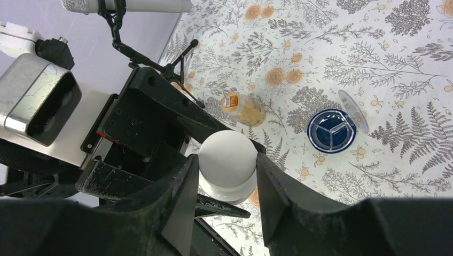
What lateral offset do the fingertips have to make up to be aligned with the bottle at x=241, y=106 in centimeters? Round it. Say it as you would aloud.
Right: two centimetres
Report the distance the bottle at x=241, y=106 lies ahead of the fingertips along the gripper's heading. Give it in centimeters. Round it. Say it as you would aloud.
Twenty centimetres
